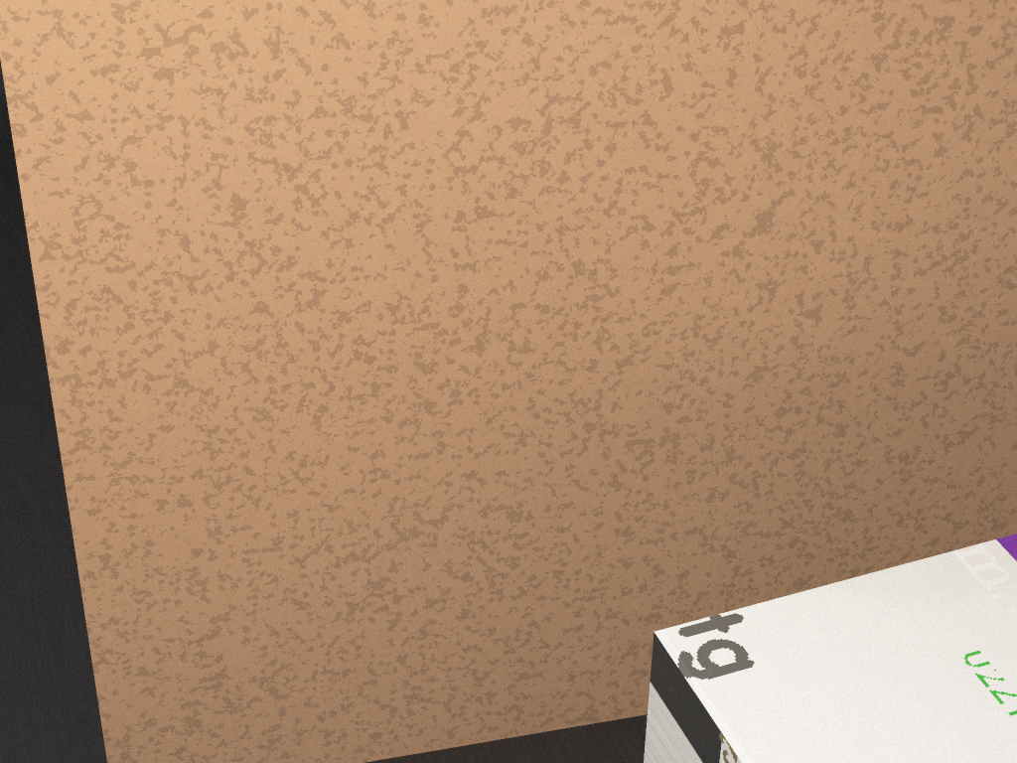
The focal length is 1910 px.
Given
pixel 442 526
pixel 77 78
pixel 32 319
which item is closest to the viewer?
pixel 77 78

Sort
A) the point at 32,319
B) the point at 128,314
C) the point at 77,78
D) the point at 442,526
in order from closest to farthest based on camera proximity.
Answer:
the point at 77,78
the point at 128,314
the point at 442,526
the point at 32,319

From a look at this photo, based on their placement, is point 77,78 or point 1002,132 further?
point 1002,132

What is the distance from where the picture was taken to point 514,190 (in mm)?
282

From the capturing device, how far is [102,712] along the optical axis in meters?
0.32

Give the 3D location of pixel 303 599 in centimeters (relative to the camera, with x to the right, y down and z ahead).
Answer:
(-3.4, 3.6, 31.7)

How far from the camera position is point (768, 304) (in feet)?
1.00

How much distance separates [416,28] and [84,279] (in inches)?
2.35

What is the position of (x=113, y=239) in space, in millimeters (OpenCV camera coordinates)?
(-56, -20, 270)

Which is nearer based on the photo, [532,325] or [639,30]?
[639,30]

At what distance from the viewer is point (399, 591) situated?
12.65 inches

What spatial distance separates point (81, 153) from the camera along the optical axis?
0.26 metres

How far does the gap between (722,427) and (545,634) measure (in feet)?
0.16

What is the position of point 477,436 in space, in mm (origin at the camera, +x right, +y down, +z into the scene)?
(-5, 9, 306)

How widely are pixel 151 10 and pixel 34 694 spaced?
0.15 m

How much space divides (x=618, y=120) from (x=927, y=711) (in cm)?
9.5

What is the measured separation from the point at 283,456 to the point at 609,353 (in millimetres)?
54

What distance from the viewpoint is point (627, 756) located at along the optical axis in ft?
1.13

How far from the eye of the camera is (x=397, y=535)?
0.31 m

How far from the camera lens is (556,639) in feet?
1.10

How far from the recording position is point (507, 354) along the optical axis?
11.76 inches

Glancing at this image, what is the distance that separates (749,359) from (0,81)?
324 millimetres
